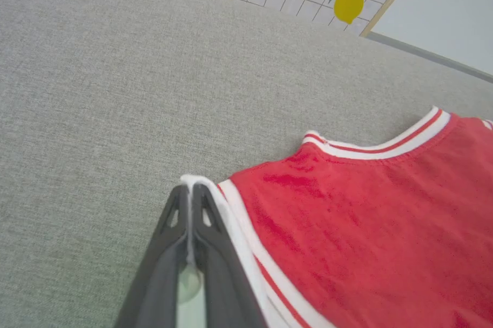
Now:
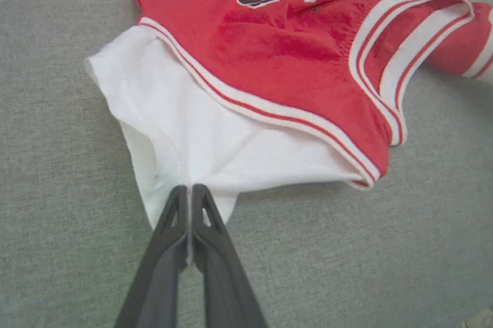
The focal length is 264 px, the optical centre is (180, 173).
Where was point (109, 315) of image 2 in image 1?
out of view
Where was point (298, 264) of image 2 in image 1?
out of view
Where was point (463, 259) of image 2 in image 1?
out of view
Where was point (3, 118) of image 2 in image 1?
[84, 275]
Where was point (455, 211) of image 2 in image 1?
out of view
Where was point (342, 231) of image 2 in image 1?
out of view
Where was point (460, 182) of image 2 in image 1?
out of view
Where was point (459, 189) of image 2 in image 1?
out of view
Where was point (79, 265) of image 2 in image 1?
out of view
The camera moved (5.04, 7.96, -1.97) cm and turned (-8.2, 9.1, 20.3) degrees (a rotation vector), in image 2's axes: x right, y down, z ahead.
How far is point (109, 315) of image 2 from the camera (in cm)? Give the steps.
In image 1: out of view, so can't triangulate
Estimated depth ≈ 12.8 cm
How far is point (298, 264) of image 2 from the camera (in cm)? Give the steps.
In image 1: out of view, so can't triangulate
Estimated depth ≈ 15.3 cm
